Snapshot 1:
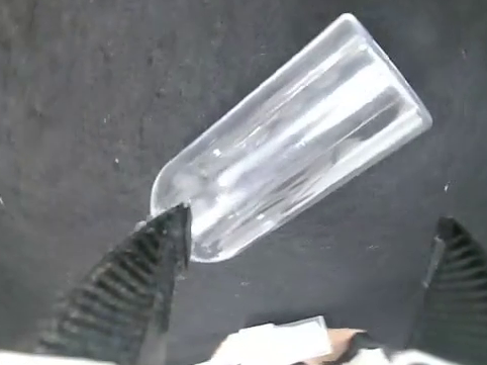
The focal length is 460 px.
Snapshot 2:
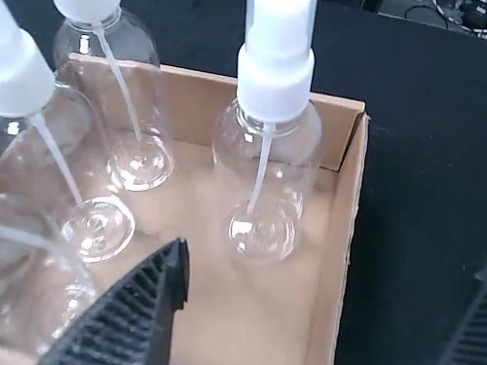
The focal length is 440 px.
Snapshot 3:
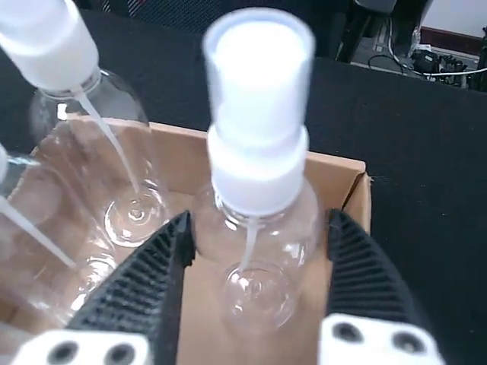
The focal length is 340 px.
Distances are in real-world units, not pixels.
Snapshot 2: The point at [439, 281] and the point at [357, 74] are 5.6 inches apart.
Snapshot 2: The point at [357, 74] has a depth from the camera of 11.6 inches.
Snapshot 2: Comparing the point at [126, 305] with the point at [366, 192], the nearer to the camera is the point at [126, 305].
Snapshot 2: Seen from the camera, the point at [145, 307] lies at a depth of 4.0 inches.
